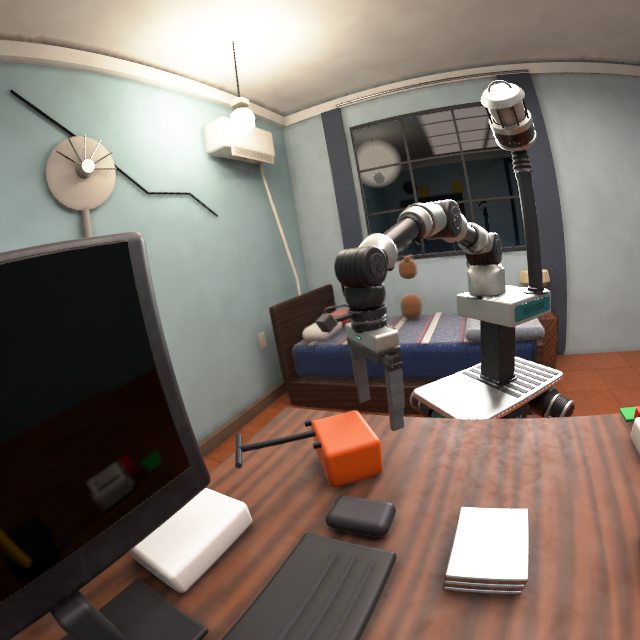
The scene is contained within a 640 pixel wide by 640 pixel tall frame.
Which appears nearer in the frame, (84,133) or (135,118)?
(84,133)

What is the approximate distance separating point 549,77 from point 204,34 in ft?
9.08

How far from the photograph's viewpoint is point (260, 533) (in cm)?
43.2

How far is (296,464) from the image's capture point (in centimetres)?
60.9

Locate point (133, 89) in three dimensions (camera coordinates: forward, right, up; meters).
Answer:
(1.507, -1.203, 1.486)

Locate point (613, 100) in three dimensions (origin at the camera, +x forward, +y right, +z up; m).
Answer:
(1.565, 2.566, 1.919)

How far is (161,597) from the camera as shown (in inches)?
11.46

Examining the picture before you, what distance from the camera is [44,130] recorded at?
106.0 cm

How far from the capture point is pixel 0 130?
32.97 inches

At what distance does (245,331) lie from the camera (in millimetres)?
2526

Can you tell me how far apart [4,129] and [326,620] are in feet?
6.79

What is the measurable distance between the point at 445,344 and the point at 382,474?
1.59m

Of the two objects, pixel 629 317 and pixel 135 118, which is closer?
pixel 135 118

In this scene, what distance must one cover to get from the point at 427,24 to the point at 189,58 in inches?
65.35

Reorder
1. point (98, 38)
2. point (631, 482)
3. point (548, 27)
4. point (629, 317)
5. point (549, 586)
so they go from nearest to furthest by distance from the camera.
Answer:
point (549, 586) → point (631, 482) → point (98, 38) → point (548, 27) → point (629, 317)

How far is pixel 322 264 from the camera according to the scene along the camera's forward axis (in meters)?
3.29

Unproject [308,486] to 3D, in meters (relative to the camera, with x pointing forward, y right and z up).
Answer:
(0.537, -0.021, -0.299)

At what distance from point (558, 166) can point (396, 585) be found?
3053 millimetres

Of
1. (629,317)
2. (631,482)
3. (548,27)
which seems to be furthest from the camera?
(629,317)

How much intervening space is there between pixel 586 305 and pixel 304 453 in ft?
9.46

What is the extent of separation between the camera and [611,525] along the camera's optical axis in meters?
0.26

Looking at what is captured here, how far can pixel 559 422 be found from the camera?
0.54 meters
